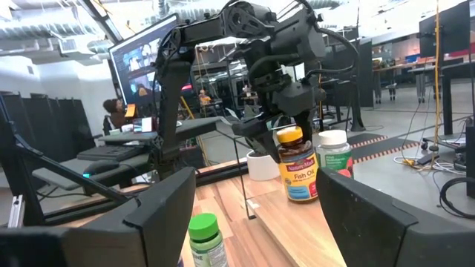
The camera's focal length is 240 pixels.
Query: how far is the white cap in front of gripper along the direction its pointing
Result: Roughly 32.0 cm ahead of the tips.
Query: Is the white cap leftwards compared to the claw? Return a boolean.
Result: False
